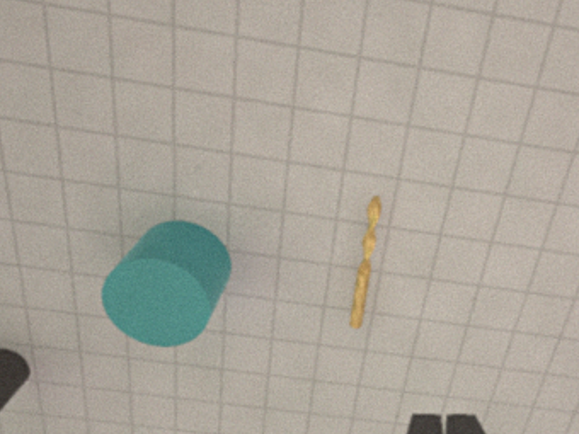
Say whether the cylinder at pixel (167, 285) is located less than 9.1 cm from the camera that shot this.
no
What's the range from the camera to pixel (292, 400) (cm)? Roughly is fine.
24 cm
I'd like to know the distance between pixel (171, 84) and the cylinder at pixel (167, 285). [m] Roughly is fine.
0.07 m
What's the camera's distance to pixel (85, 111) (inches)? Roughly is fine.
8 in
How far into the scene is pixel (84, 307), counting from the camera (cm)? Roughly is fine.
23 cm
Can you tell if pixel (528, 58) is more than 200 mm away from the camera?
no
